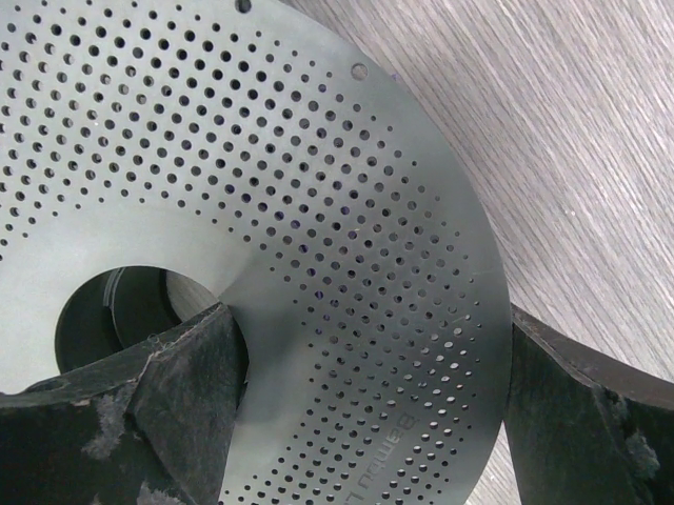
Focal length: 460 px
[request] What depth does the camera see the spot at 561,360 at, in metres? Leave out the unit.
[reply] 0.086
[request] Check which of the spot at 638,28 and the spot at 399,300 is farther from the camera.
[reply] spot at 638,28
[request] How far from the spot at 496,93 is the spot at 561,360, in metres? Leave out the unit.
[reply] 0.126
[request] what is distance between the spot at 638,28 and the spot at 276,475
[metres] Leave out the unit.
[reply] 0.208
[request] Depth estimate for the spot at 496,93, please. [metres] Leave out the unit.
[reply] 0.177
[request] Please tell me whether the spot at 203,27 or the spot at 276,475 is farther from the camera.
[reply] spot at 276,475
